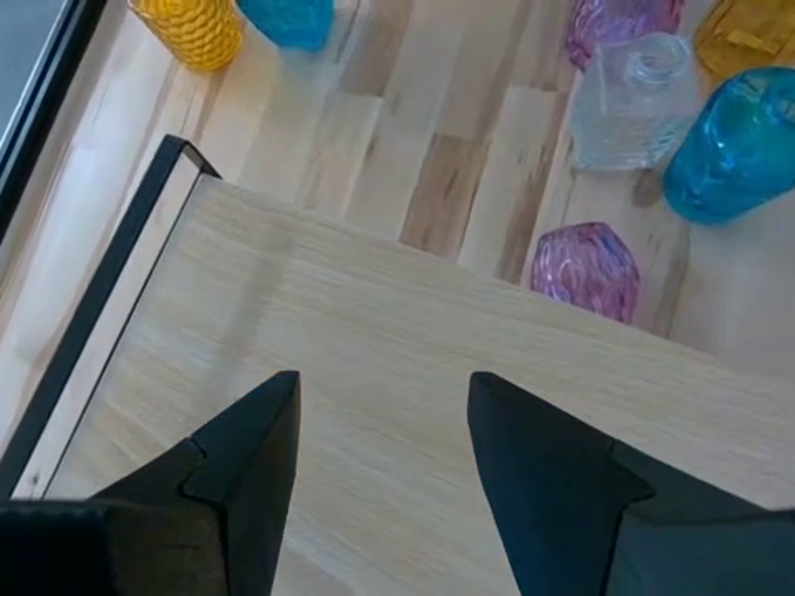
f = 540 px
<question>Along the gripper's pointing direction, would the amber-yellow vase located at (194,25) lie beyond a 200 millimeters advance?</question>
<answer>Yes.</answer>
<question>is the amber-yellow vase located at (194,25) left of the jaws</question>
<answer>Yes.</answer>
